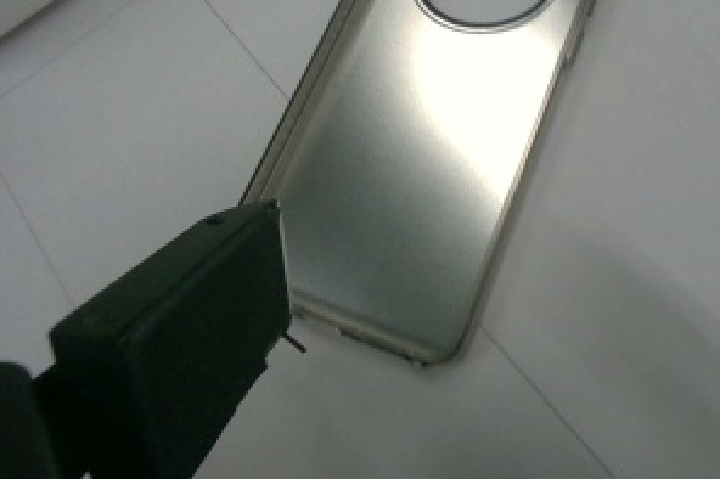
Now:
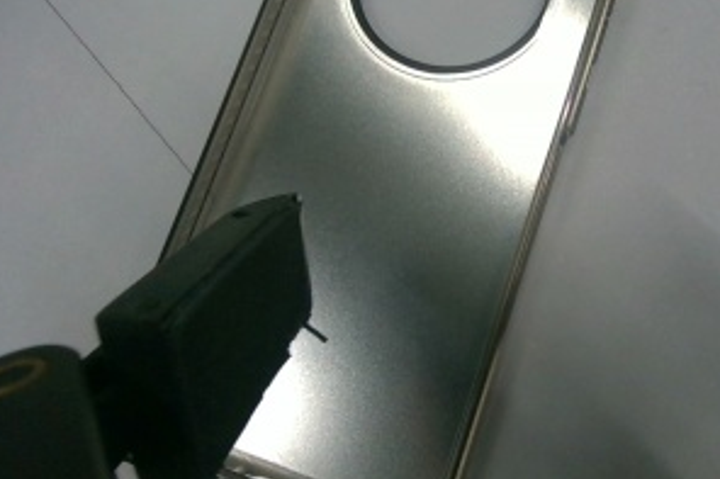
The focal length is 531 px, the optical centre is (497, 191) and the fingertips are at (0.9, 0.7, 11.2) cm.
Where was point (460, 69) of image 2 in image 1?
[488, 25]
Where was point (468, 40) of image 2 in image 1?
[496, 5]
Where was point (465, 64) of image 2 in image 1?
[492, 21]
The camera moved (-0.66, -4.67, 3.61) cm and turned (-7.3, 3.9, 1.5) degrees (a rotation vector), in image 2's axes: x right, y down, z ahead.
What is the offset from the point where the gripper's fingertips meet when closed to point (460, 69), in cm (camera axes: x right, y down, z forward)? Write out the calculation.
Match in image 1: (488, 25)
Lens distortion: small
Without the rotation = (488, 25) rotated by (7.3, -3.9, -1.5) degrees = (445, -53)
Parallax in y = -53 - 69 = -122 px
Pixels from centre = -53 - 191 = -244 px
Depth = (focal length * move down - pixels from centre * move ahead) / parallax = (531 * (-4.67) - (-244) * 3.61) / (-122) = (-2479.77 - (-880.84)) / (-122) = -1598.93 / (-122) = 13.1 cm
Right of the camera = (x - centre x) * depth / focal length = (460 - 497) * 13.1 / 531 = -0.9 cm
Down from the camera = (y - centre y) * depth / focal length = (69 - 191) * 13.1 / 531 = -3.0 cm
From the fingertips = (right, down, depth) - fingertips = (-0.9, -3.0, 13.1) - (0.9, 0.7, 11.2) = (-1.8, -3.7, 1.9) cm
Is that point where the fingertips would close? no
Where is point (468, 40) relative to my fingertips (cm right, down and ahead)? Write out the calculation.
Match in image 1: (496, 5)
Lens distortion: small
Without the rotation = (496, 5) rotated by (7.3, -3.9, -1.5) degrees = (453, -75)
Parallax in y = -75 - 40 = -115 px
Pixels from centre = -75 - 191 = -266 px
Depth = (focal length * move down - pixels from centre * move ahead) / parallax = (531 * (-4.67) - (-266) * 3.61) / (-115) = (-2479.77 - (-960.26)) / (-115) = -1519.51 / (-115) = 13.2 cm
Right of the camera = (x - centre x) * depth / focal length = (468 - 497) * 13.2 / 531 = -0.7 cm
Down from the camera = (y - centre y) * depth / focal length = (40 - 191) * 13.2 / 531 = -3.8 cm
From the fingertips = (right, down, depth) - fingertips = (-0.7, -3.8, 13.2) - (0.9, 0.7, 11.2) = (-1.6, -4.5, 2.0) cm
Is that point where the fingertips would close? no
